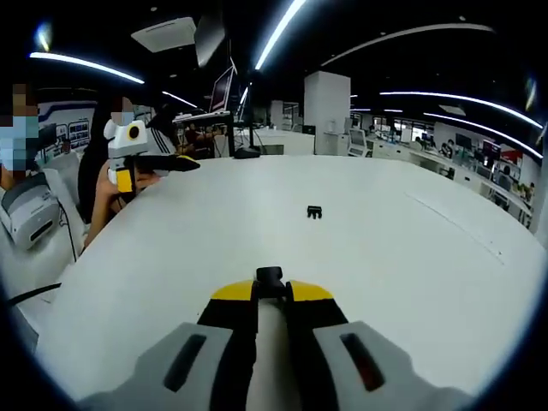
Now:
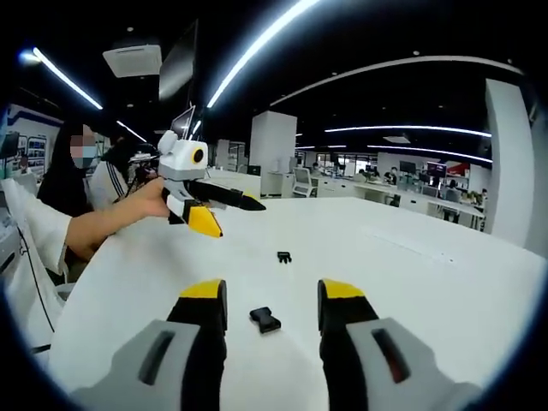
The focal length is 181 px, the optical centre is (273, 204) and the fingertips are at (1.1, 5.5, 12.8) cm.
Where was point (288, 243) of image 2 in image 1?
[321, 198]
